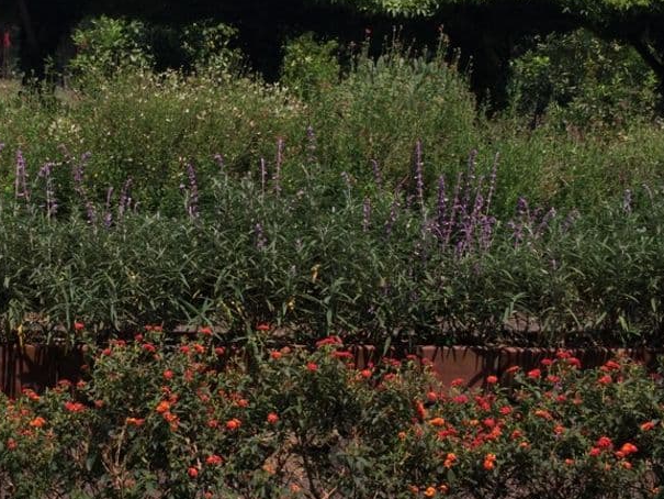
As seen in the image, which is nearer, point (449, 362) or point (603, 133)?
point (449, 362)

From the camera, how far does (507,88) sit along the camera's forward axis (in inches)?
520

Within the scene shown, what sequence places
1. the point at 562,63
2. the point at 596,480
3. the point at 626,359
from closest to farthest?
1. the point at 596,480
2. the point at 626,359
3. the point at 562,63

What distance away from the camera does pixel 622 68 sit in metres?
15.2

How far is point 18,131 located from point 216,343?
3789 millimetres

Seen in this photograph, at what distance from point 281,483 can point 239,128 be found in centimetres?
381

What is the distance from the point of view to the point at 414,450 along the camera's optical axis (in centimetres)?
323

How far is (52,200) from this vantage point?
536cm

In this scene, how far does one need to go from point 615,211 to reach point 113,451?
9.76ft

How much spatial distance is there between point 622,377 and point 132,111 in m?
3.93

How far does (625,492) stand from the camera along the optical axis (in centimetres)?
321

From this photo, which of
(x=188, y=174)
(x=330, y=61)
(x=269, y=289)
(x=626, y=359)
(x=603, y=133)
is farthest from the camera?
(x=330, y=61)

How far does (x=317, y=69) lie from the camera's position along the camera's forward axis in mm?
10042

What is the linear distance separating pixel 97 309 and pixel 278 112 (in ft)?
10.1

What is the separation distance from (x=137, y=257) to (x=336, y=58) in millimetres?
7439

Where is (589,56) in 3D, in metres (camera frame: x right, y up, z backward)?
(3.49, 2.62, -15.44)

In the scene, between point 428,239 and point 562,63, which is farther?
point 562,63

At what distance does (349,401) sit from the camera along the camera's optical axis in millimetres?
3443

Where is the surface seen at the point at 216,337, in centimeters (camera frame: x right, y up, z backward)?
(-44, -34, -426)

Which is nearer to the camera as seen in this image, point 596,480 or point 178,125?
point 596,480

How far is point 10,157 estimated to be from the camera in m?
6.94

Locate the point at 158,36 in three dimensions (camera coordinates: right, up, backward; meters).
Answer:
(-2.22, 2.72, -14.23)

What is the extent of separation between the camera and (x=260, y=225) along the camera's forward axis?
15.3ft
